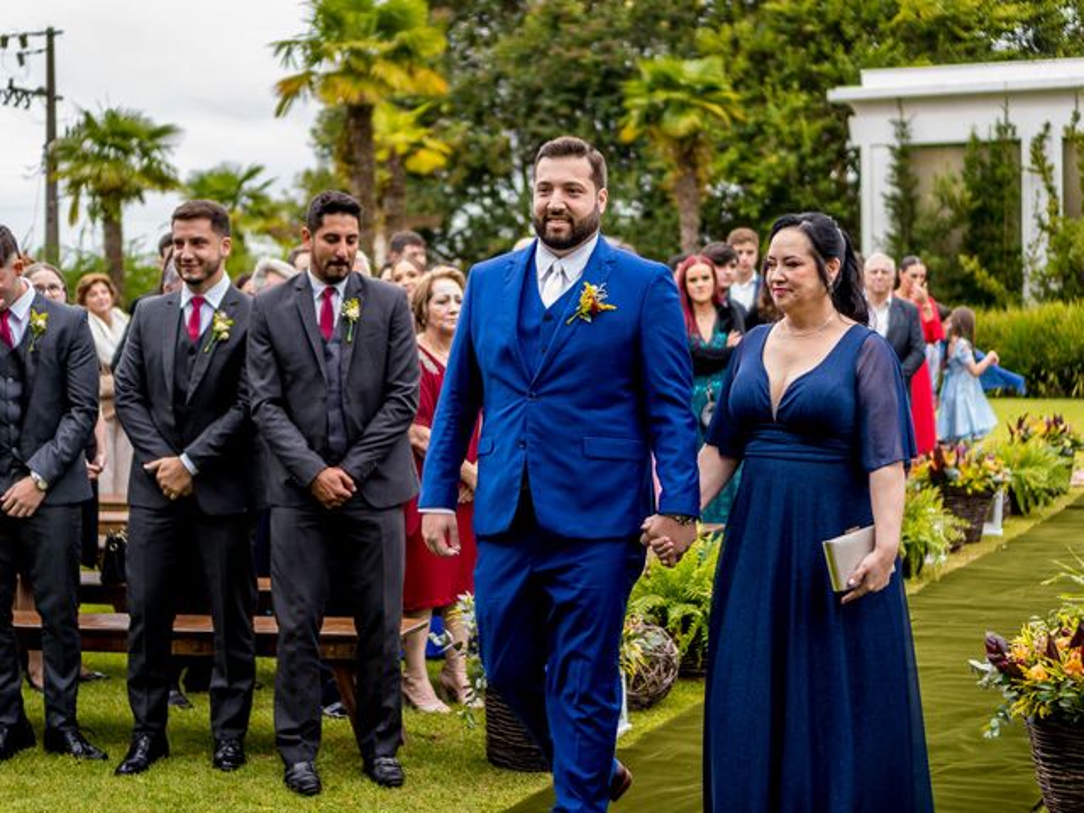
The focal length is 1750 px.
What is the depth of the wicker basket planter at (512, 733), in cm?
707.4
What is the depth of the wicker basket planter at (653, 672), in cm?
810.2
